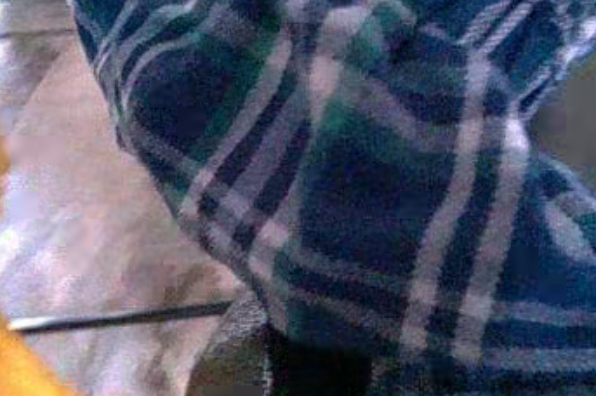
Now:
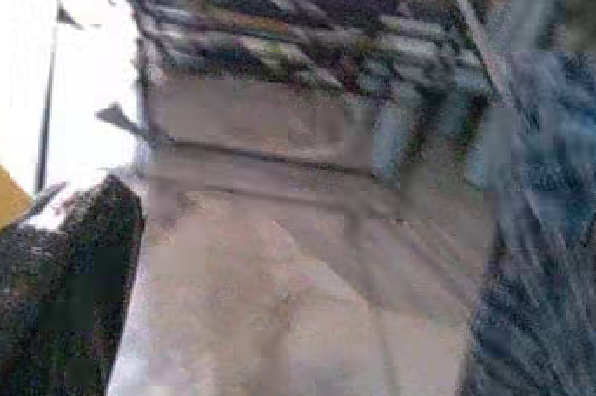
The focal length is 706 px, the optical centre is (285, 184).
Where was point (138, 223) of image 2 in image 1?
on the gripper
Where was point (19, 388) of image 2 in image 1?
on the gripper
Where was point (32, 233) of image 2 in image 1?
on the gripper
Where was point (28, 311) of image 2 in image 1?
on the gripper
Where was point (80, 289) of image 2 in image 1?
on the gripper
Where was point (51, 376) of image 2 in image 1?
on the gripper
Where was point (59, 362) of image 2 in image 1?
on the gripper
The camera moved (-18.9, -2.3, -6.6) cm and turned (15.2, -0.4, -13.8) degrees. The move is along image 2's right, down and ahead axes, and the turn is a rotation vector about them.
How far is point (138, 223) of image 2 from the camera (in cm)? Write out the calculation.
In image 1: it moves with the camera, so can't triangulate
Depth ≈ 10.4 cm
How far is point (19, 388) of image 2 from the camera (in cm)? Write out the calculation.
In image 1: it moves with the camera, so can't triangulate
Depth ≈ 6.3 cm
